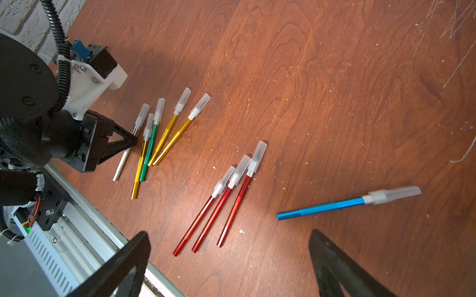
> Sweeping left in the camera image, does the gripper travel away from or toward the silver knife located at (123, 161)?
toward
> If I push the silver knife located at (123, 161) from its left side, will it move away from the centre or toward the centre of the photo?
toward the centre
